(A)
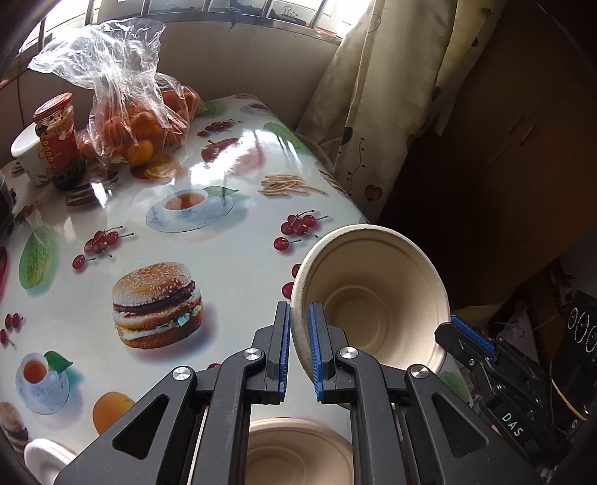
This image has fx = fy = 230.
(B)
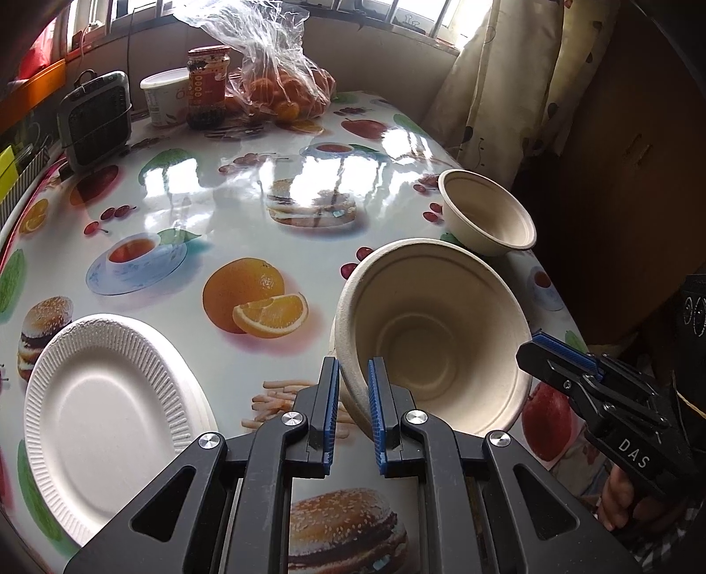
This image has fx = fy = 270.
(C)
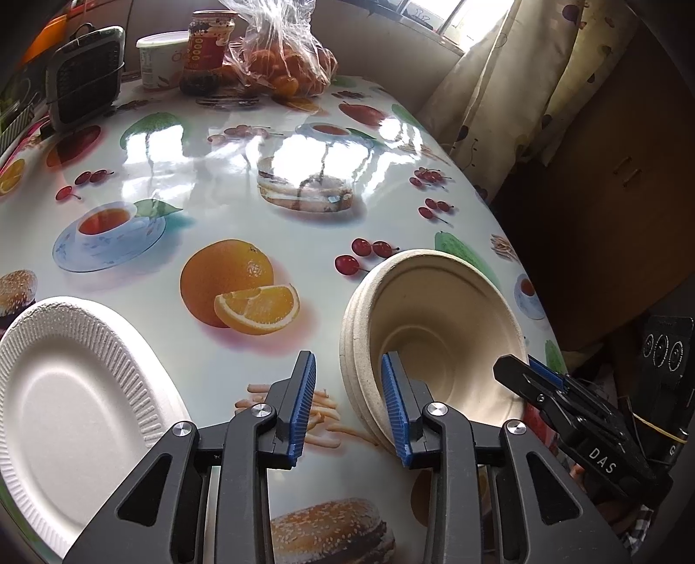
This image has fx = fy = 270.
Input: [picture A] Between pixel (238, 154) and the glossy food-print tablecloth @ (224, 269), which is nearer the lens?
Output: It's the glossy food-print tablecloth @ (224, 269).
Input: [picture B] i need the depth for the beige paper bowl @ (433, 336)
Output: I'd estimate 190 mm.
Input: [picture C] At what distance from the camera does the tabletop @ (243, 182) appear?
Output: About 209 mm.
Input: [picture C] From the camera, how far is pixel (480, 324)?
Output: 168 mm from the camera.
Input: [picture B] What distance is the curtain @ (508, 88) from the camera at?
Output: 373 mm, roughly.
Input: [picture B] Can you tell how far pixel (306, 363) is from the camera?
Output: Maybe 179 mm.
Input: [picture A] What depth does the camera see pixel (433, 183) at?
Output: Depth: 741 mm.
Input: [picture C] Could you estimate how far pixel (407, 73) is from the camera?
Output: That's 530 mm.
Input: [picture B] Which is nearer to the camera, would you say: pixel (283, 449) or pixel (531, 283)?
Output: Going with pixel (283, 449).
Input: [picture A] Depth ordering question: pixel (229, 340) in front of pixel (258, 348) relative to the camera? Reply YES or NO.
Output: NO.
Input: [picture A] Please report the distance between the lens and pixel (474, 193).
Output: Roughly 626 mm from the viewpoint.
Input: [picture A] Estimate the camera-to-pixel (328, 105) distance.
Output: It's roughly 534 mm from the lens.
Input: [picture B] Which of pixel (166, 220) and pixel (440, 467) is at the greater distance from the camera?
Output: It would be pixel (166, 220).
